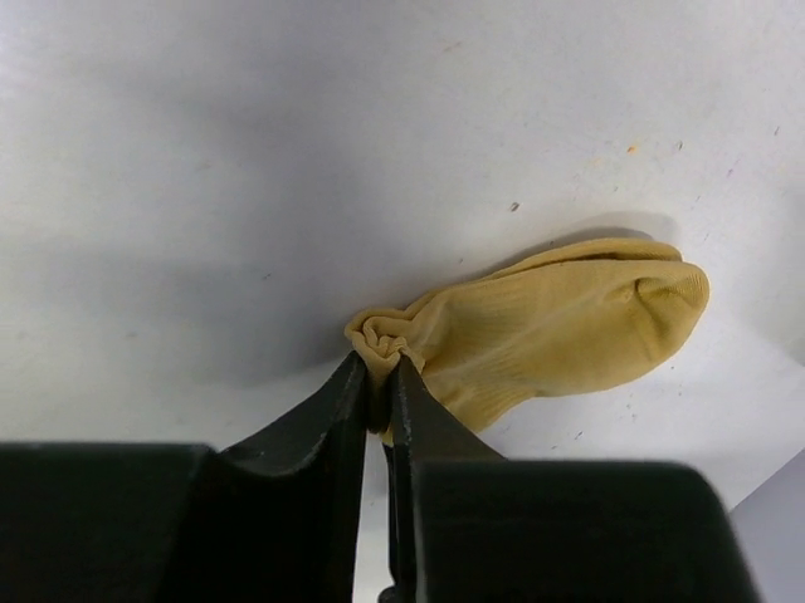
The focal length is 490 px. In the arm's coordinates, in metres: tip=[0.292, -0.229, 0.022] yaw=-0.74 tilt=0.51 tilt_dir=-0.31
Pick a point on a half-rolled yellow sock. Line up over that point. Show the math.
Half-rolled yellow sock: pixel (582, 317)
Spot straight below the gripper: (381, 363)
Gap right in the picture ≈ 0.078 m
Gap up in the picture ≈ -0.006 m, after correcting for the viewing angle (in raw pixels, the point is above the landing spot)
Picture right, in the arm's axes = (cos(yaw), sin(yaw)) = (cos(-0.74), sin(-0.74)) = (0.738, -0.674)
Picture up, in the arm's axes = (-sin(yaw), cos(yaw)) = (0.674, 0.738)
Move = gap right × picture right + gap up × picture up = 0.078 × (0.738, -0.674) + (-0.006) × (0.674, 0.738) = (0.054, -0.057) m
New position = tip + move = (0.292, -0.229) + (0.054, -0.057) = (0.346, -0.286) m
Distance to move = √(0.054² + (-0.057)²) = 0.079 m
Already lined up (within 0.02 m)? 0.079 ≥ 0.02, so no
